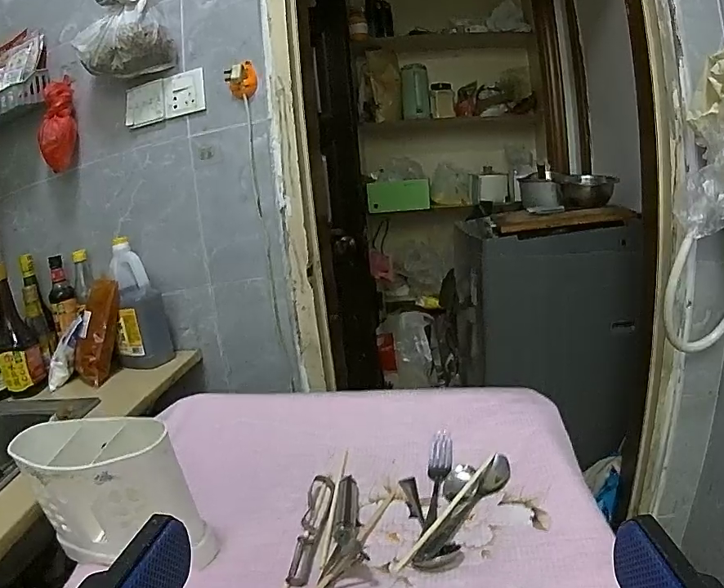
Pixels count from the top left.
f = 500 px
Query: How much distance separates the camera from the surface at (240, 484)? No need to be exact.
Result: 499 mm
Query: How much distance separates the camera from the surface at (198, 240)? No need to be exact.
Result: 931 mm
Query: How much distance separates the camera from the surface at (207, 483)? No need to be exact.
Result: 502 mm
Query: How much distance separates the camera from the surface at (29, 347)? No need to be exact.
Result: 838 mm
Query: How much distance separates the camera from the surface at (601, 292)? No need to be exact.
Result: 1222 mm
